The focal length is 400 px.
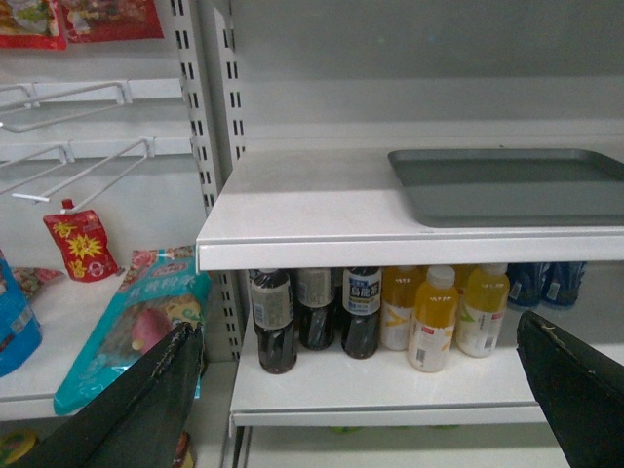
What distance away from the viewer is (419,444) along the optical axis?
80.8 cm

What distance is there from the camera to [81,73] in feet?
2.15

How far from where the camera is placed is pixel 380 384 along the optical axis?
24.98 inches

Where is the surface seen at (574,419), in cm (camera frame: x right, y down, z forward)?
(5.4, 3.8, 8.2)

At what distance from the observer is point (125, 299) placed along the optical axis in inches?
27.73

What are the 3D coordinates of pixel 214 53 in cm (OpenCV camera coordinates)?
(-18.0, -32.6, 67.9)

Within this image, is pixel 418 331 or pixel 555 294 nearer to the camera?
pixel 418 331

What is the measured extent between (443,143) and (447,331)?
35.7 centimetres

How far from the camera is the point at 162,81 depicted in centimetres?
66.8

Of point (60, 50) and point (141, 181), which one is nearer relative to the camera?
point (60, 50)

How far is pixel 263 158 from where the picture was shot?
71.1 cm

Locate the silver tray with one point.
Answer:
(512, 186)

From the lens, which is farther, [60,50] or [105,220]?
[105,220]

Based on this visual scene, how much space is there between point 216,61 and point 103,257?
44.8 centimetres

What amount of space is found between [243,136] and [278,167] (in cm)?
12.2

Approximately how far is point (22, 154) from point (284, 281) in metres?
0.55

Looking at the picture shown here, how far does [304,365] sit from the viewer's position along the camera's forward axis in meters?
0.67

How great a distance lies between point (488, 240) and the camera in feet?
1.45
